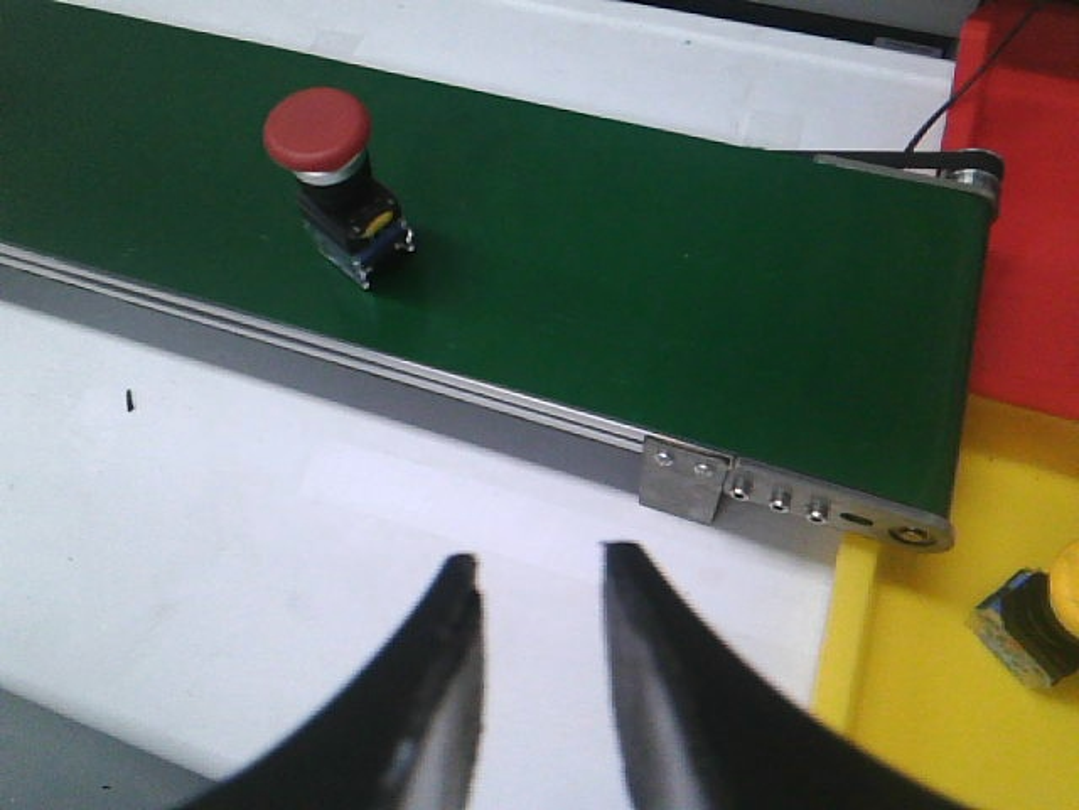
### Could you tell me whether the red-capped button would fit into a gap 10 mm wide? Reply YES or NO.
NO

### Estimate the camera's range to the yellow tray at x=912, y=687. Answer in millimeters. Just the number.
333

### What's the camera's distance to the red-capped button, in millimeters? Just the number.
293

